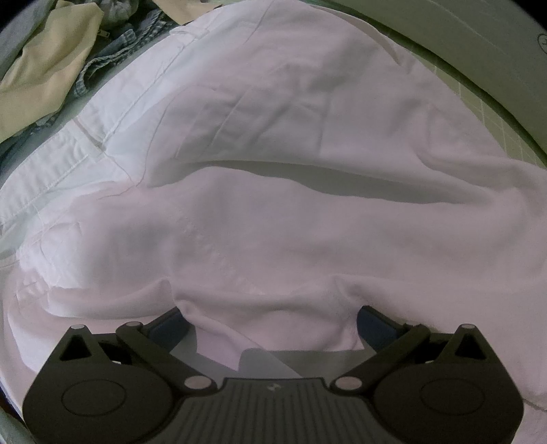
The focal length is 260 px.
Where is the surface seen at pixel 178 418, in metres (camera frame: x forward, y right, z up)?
(0.043, -0.021, -0.039)

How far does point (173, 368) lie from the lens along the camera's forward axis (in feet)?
0.208

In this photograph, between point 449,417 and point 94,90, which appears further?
point 94,90

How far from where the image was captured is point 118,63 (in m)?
0.191

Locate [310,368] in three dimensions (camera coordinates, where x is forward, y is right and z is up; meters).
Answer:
(0.116, 0.020, -0.064)

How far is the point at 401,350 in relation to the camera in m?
0.071

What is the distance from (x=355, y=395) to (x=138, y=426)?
5.2 centimetres

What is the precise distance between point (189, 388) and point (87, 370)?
0.033 metres

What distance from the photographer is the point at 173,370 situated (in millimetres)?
62

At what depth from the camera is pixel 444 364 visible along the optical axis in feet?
0.183

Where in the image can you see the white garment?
(274, 177)

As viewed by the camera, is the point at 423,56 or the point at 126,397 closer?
the point at 126,397

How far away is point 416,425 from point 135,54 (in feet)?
1.178

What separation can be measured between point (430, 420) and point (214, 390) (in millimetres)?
53

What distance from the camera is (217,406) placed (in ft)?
0.160

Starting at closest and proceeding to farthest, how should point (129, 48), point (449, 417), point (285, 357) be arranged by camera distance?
point (449, 417), point (285, 357), point (129, 48)

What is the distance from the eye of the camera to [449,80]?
207 mm

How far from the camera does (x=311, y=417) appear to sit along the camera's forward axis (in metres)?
0.046
